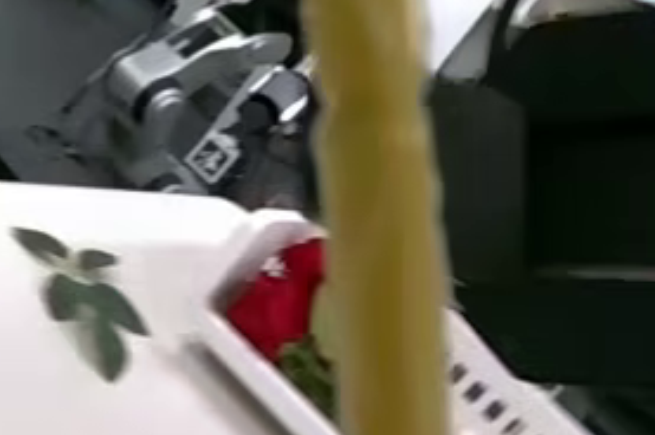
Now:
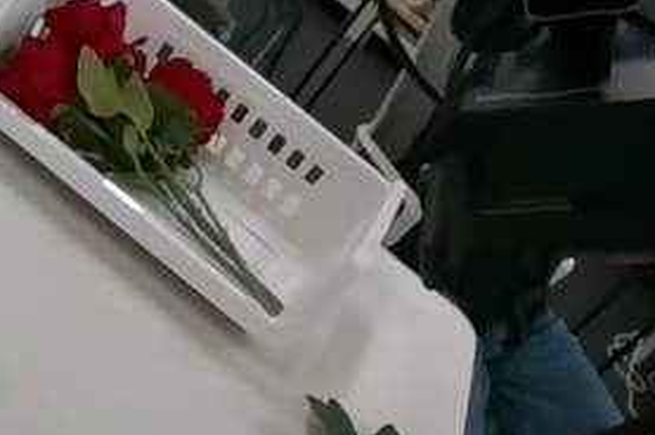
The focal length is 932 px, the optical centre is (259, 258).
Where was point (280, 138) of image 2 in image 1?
[497, 405]
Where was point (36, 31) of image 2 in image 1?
[269, 267]
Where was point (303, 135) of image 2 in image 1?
[523, 405]
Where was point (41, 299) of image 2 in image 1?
out of view
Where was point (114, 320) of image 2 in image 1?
out of view
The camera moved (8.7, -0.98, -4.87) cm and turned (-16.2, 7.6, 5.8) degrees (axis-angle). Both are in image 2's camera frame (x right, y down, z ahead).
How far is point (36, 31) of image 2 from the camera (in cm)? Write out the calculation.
Match in image 1: (269, 267)
Lens distortion: small
With the camera's turn undone = (269, 267) rotated by (16.2, -7.6, -5.8) degrees = (129, 1)
Shift in x = 129 − 36 = 93 px
Pixels from centre = 129 − 259 = -130 px
Depth = (focal length × move right − pixels from centre × move ahead) ÷ shift = (932 × 8.7 − (-130) × (-4.87)) ÷ 93 = (8108.4 − 633.1) ÷ 93 = 7475.3 ÷ 93 = 80.4 cm
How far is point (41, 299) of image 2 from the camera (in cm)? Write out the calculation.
Match in image 1: out of view, so can't triangulate
Estimated depth ≈ 65.2 cm
